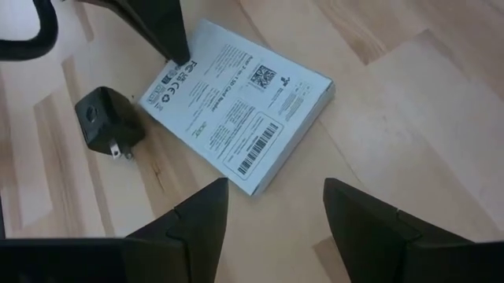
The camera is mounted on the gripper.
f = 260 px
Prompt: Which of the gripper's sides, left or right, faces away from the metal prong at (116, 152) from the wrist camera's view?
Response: right

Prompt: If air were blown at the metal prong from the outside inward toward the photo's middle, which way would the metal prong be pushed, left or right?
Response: right

